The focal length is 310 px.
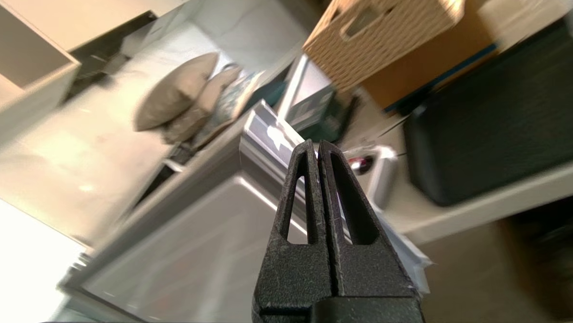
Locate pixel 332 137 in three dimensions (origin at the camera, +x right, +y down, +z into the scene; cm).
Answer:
(13.2, -6.8, 88.0)

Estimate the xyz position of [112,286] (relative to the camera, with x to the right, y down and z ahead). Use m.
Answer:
(-0.331, 0.238, 0.586)

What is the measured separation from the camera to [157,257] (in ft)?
1.614

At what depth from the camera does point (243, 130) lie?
13.73 inches

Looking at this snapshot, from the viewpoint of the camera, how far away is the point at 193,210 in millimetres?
415

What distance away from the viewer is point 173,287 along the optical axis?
1.745 feet

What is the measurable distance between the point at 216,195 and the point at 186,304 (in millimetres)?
286

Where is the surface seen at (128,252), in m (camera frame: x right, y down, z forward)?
(-0.255, 0.147, 0.501)

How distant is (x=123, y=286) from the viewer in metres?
0.575

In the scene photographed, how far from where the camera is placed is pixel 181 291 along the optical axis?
1.752ft

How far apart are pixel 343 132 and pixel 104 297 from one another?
70.1 centimetres

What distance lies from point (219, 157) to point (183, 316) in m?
0.384

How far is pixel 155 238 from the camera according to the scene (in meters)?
0.464

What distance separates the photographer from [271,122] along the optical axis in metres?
0.377

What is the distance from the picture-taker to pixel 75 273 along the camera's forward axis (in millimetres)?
626
